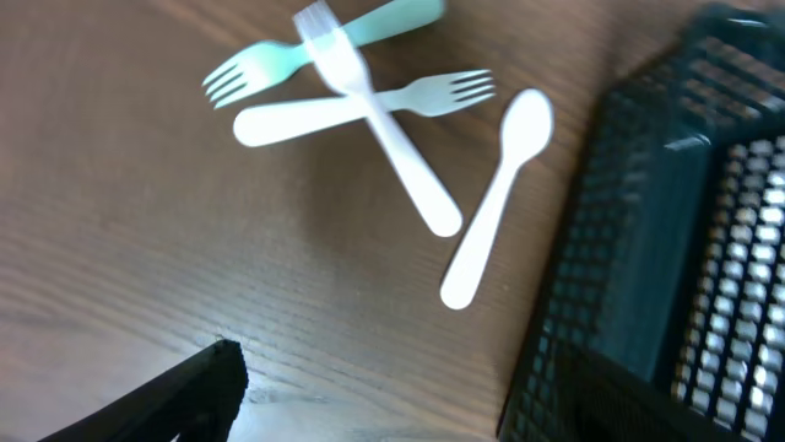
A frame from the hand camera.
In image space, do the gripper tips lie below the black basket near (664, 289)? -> Yes.
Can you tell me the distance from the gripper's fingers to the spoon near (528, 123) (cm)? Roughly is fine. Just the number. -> 22
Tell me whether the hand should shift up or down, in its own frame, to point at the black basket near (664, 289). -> down
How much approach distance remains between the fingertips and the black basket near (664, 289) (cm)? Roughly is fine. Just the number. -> 17
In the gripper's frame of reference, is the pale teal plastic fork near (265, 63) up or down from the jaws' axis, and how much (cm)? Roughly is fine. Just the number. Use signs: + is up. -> 5
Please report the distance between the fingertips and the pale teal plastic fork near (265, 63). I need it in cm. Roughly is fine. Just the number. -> 20
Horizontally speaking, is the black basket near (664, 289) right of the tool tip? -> Yes.
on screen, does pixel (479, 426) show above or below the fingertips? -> Below.
